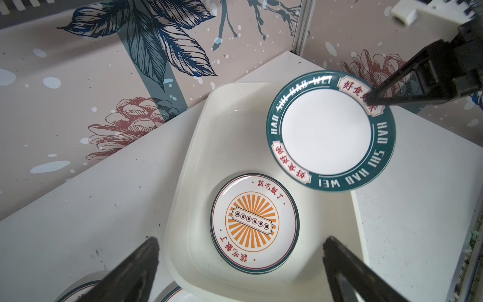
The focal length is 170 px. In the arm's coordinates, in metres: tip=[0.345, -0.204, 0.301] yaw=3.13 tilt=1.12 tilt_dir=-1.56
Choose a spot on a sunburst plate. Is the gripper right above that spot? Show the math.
Sunburst plate: pixel (254, 223)
Spot straight below the gripper: (244, 274)
Offset right in the image ≈ 0.022 m
Offset up in the image ≈ 0.079 m
Image right, in the arm's axes = (cos(yaw), sin(yaw)) = (cos(3.13), sin(3.13)) = (-1.000, 0.012)
Image up, in the arm's axes = (-sin(yaw), cos(yaw)) = (-0.012, -1.000)
Move = offset right · image right + offset up · image up = 0.022 · (-1.000, 0.012) + 0.079 · (-0.012, -1.000) = (-0.023, -0.079) m
Goal = tip + move = (0.345, -0.204) + (-0.023, -0.079) = (0.322, -0.283) m
Distance to move = √((-0.023)² + (-0.079)²) = 0.082 m
Lined up (within 0.02 m)? 0.082 ≥ 0.02, so no
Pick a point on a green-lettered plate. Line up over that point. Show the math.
Green-lettered plate: pixel (327, 131)
Spot straight below the gripper: (244, 274)
Offset right in the image ≈ 0.138 m
Offset up in the image ≈ 0.168 m
Image right, in the arm's axes = (cos(yaw), sin(yaw)) = (cos(3.13), sin(3.13)) = (-1.000, 0.012)
Image up, in the arm's axes = (-sin(yaw), cos(yaw)) = (-0.012, -1.000)
Move = offset right · image right + offset up · image up = 0.138 · (-1.000, 0.012) + 0.168 · (-0.012, -1.000) = (-0.140, -0.166) m
Goal = tip + move = (0.345, -0.204) + (-0.140, -0.166) = (0.205, -0.370) m
Distance to move = √((-0.140)² + (-0.166)²) = 0.217 m
Lined up already (within 0.02 m)? 0.217 ≥ 0.02, so no
